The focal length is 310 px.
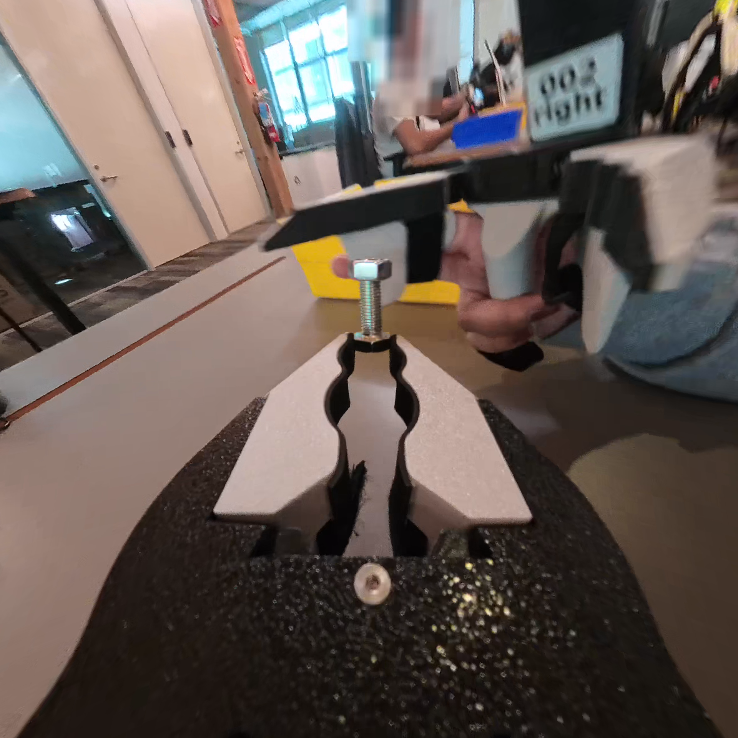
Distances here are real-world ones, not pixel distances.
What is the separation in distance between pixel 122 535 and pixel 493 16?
691.6 centimetres

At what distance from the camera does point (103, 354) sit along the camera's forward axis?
0.41m

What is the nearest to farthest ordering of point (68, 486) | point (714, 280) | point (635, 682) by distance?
point (635, 682) → point (714, 280) → point (68, 486)

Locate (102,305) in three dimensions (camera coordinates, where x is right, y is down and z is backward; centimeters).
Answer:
(-244.6, -58.7, -284.2)

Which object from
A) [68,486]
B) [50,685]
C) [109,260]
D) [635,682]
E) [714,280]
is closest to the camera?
[635,682]

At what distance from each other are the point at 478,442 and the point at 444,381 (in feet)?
0.09

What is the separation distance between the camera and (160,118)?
11.176 ft

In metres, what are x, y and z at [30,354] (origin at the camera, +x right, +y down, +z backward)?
(-2.399, -0.105, -2.192)

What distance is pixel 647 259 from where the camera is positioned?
52 millimetres

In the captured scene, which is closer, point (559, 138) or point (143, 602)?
point (143, 602)

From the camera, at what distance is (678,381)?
194mm

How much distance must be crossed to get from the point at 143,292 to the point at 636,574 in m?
3.70

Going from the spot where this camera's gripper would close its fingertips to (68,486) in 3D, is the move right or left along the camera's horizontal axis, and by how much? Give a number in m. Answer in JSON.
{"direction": "left", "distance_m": 0.229}

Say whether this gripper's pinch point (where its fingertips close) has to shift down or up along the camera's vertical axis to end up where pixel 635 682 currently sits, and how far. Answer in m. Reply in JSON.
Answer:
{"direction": "down", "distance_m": 0.057}

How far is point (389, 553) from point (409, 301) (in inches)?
10.77

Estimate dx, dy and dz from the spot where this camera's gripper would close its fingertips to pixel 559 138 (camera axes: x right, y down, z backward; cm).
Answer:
(9.8, -10.3, -0.8)

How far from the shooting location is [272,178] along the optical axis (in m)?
3.27

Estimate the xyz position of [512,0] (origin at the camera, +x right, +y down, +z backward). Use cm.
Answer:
(188.3, -483.9, -407.1)

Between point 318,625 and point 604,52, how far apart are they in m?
0.22

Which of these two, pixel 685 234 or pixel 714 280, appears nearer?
pixel 685 234

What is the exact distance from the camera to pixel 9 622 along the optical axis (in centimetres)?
16.4

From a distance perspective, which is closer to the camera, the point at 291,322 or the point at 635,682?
the point at 635,682

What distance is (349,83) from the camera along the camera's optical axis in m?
4.61

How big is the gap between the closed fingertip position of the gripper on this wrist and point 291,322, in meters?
0.26

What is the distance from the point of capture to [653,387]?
0.21 m

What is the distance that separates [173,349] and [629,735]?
45.2cm

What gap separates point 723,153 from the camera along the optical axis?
3077 mm
